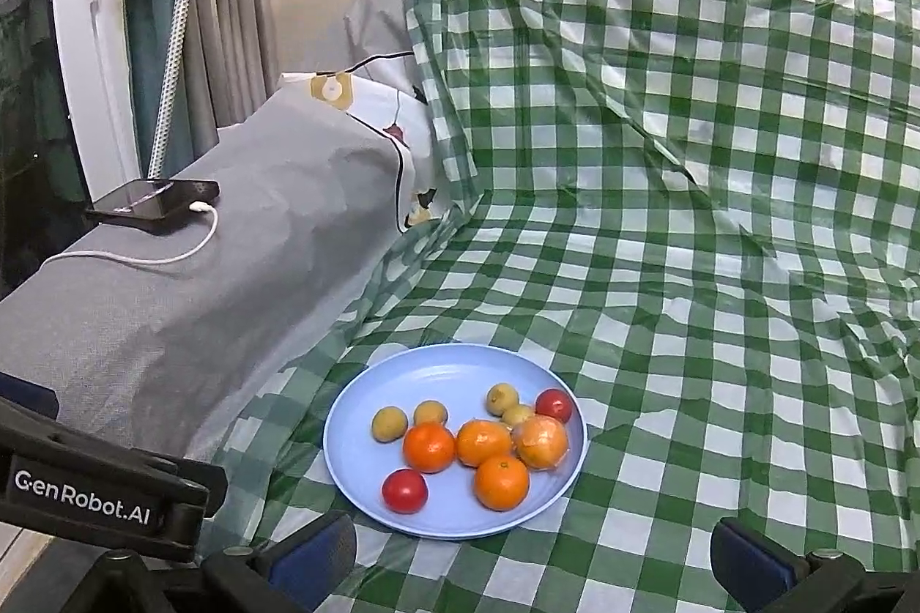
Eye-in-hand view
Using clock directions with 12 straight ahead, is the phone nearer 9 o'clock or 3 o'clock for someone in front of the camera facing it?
3 o'clock
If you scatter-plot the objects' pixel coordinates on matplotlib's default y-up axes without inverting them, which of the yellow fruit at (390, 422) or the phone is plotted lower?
The phone
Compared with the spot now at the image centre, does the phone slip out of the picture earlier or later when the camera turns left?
Later
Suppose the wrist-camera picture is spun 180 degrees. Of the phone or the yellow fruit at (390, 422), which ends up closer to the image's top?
The yellow fruit
